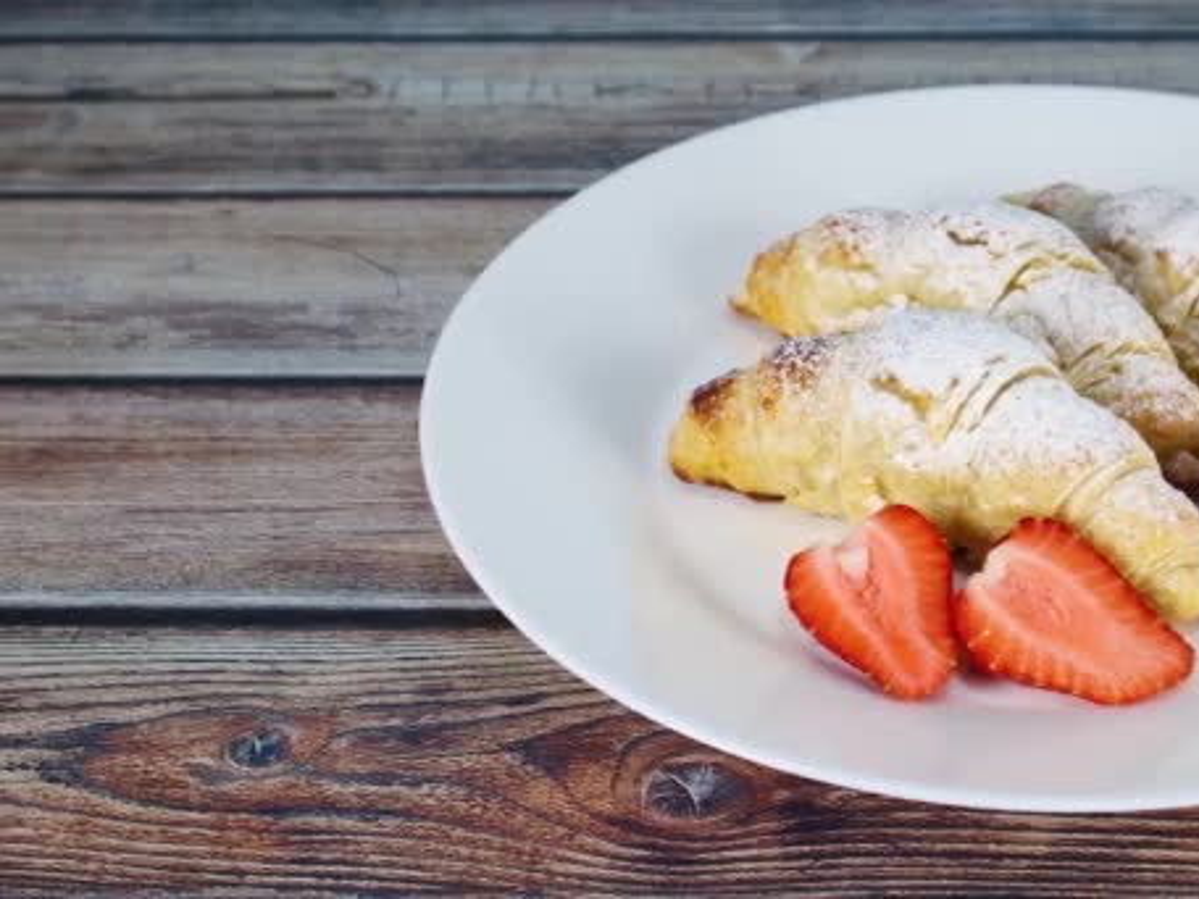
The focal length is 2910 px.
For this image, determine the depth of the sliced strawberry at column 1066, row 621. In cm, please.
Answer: 55.3 centimetres
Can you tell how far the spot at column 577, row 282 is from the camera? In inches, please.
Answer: 26.6 inches
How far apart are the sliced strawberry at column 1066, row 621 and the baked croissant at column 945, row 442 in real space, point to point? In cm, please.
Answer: 5.7 centimetres
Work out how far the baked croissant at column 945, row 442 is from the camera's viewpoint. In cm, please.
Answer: 59.4 centimetres
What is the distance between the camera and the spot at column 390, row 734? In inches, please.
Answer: 22.7 inches
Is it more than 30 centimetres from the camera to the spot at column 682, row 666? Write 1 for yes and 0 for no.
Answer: 1
